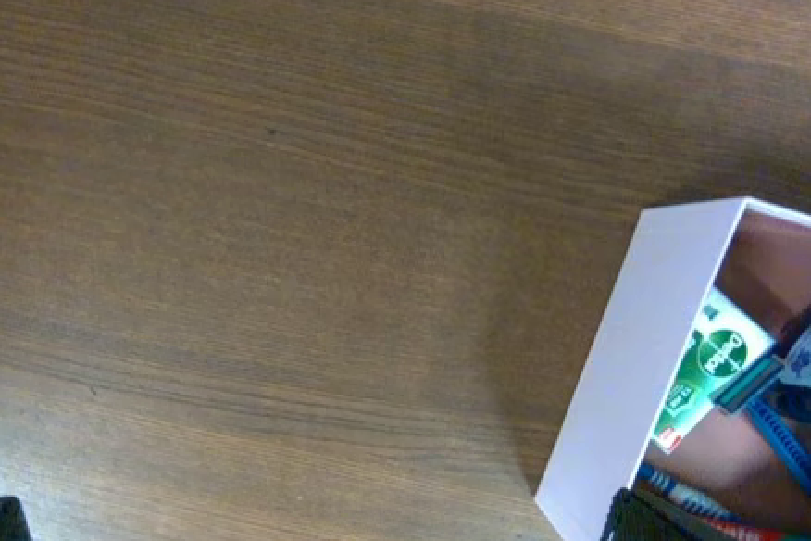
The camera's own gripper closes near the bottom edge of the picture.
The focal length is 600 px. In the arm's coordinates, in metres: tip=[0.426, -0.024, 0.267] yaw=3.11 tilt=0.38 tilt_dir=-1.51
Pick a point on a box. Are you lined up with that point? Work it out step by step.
Box: pixel (789, 247)
Going straight down, the gripper lands at: (344, 334)
Error right in the image ~ 0.261 m
Error up in the image ~ 0.056 m
Image right, in the arm's axes = (cos(yaw), sin(yaw)) = (cos(3.11), sin(3.11)) = (-1.000, 0.032)
Image up, in the arm's axes = (-sin(yaw), cos(yaw)) = (-0.032, -1.000)
Move = error right * image right + error up * image up = 0.261 * (-1.000, 0.032) + 0.056 * (-0.032, -1.000) = (-0.263, -0.048) m
Goal = tip + move = (0.426, -0.024) + (-0.263, -0.048) = (0.163, -0.072) m
Length of the move = sqrt((-0.263)**2 + (-0.048)**2) = 0.267 m
Lined up (within 0.02 m)? 0.267 >= 0.02, so no
